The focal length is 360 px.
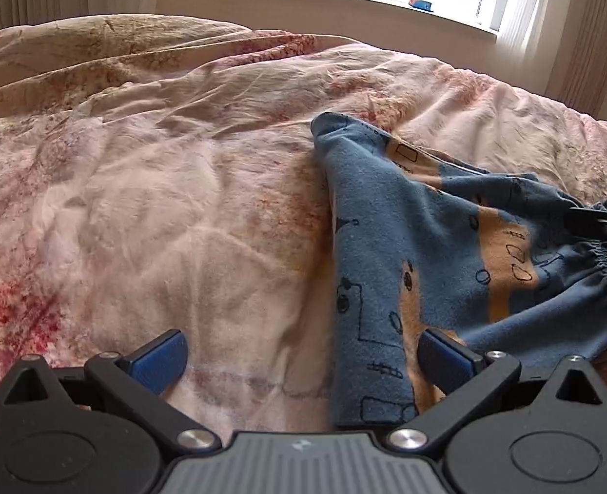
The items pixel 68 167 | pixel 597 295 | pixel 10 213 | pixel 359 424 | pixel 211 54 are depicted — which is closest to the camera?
pixel 359 424

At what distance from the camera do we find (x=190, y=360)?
0.147 m

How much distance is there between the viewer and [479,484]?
4.5 cm

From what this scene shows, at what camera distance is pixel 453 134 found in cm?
33.1

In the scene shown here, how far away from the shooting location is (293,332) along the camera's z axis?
167 mm

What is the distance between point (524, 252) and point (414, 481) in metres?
0.191

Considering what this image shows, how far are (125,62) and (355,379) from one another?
41.6 centimetres

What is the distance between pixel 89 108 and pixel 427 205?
1.065ft

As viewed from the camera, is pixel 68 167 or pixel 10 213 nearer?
pixel 10 213

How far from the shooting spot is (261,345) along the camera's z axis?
0.521 ft

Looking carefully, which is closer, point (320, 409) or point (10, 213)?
point (320, 409)

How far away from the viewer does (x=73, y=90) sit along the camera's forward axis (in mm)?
322

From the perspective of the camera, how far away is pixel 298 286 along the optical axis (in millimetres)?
186

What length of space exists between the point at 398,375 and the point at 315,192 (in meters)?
0.144

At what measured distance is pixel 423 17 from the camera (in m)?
1.369

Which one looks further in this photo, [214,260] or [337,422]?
[214,260]

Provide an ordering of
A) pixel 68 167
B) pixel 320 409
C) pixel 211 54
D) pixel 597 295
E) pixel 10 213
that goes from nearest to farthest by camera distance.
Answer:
pixel 320 409, pixel 597 295, pixel 10 213, pixel 68 167, pixel 211 54

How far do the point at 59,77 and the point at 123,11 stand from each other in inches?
56.38

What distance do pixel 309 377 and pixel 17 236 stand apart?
0.196 meters

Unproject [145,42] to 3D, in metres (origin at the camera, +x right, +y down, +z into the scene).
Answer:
(-0.208, -0.268, 0.388)

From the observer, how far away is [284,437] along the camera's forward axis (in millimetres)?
61

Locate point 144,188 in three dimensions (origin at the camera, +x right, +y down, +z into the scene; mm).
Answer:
(-106, -39, 224)

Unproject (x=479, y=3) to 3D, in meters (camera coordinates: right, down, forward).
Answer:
(1.125, -1.558, 1.734)
